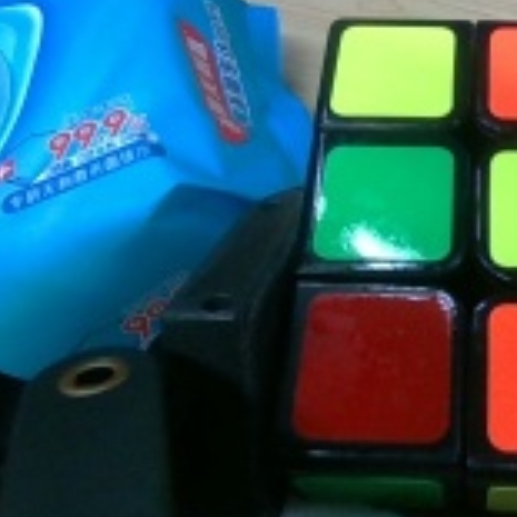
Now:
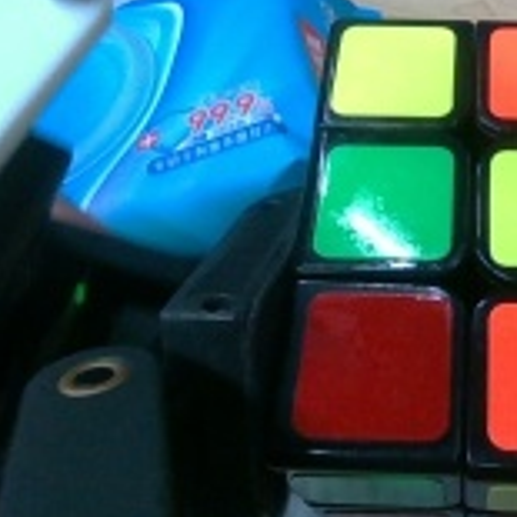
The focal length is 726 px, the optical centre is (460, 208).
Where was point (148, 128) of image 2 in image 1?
[2, 156]
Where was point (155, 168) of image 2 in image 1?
[11, 205]
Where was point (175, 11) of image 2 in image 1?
[32, 15]
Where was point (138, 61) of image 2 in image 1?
out of view
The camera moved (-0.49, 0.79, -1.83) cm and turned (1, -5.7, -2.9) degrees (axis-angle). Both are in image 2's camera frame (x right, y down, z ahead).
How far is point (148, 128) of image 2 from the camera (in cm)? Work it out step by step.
Match in image 1: (2, 156)
Lens distortion: small
Corrected for the turn = (2, 156) rotated by (-1, 5.7, 2.9) degrees = (100, 151)
Shift in x = 100 − 148 = -48 px
Pixels from centre = 100 − 460 = -360 px
Depth = (focal length × move right − pixels from centre × move ahead) ÷ shift = (726 × (-0.49) − (-360) × (-1.83)) ÷ (-48) = (-355.74 − 658.8) ÷ (-48) = -1014.54 ÷ (-48) = 21.1 cm
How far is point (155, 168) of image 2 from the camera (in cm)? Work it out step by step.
Match in image 1: (11, 205)
Lens distortion: small
Corrected for the turn = (11, 205) rotated by (-1, 5.7, 2.9) degrees = (106, 198)
Shift in x = 106 − 155 = -49 px
Pixels from centre = 106 − 460 = -354 px
Depth = (focal length × move right − pixels from centre × move ahead) ÷ shift = (726 × (-0.49) − (-354) × (-1.83)) ÷ (-49) = (-355.74 − 647.82) ÷ (-49) = -1003.56 ÷ (-49) = 20.5 cm
